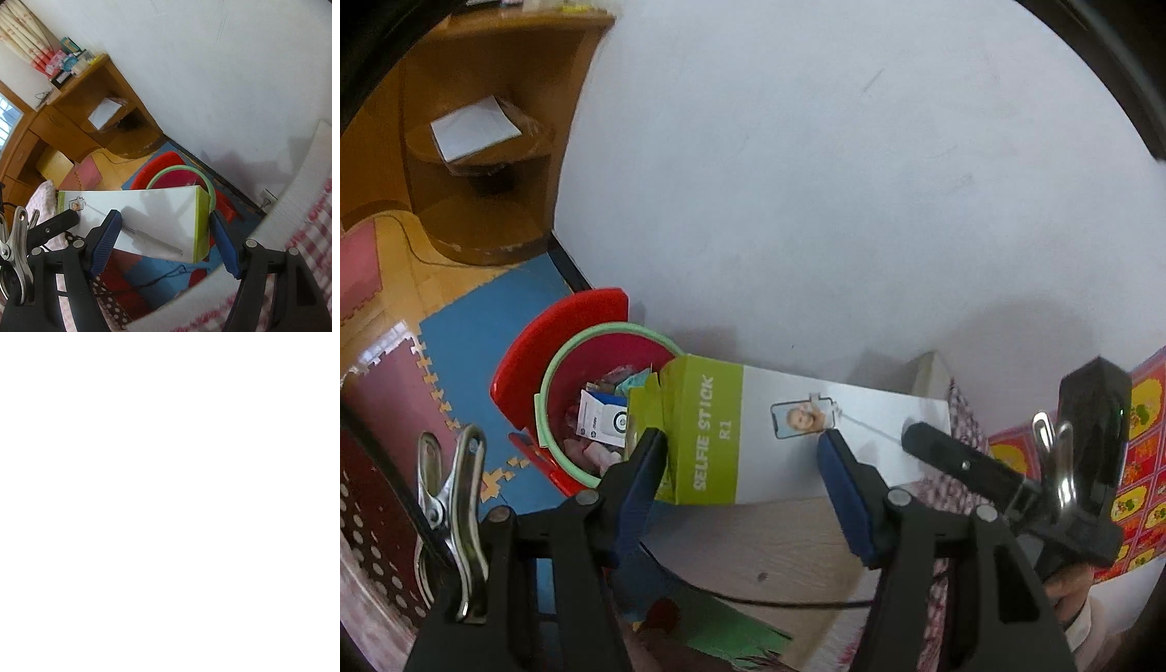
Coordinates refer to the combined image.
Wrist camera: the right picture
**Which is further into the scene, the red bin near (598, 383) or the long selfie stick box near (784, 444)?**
red bin

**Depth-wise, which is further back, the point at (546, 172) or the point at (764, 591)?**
point at (546, 172)

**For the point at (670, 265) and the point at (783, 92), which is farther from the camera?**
point at (670, 265)

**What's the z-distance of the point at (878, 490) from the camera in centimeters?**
7.8

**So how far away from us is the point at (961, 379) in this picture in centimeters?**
36.6

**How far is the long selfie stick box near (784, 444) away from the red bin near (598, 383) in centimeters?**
48.0

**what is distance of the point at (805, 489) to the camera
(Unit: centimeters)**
11.8

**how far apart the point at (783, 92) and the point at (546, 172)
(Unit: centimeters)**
66.3

